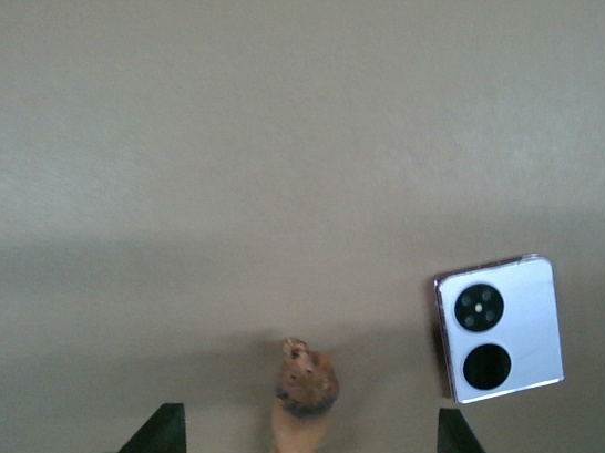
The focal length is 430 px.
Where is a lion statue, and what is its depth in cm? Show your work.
Position in the image: (300, 426)
Edge pixels: (272, 416), (327, 425)
Size in the image = √((327 − 272)² + (425 − 416)²) = 56 px
Actual size ≈ 3.0 cm
Depth = focal length × actual size ÷ size in the image = 430 × 3.0 ÷ 56 = 23.0 cm
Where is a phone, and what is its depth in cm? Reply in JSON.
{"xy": [501, 328], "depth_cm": 26.6}
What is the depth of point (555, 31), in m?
0.26
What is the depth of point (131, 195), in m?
0.25
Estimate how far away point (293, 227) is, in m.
0.26
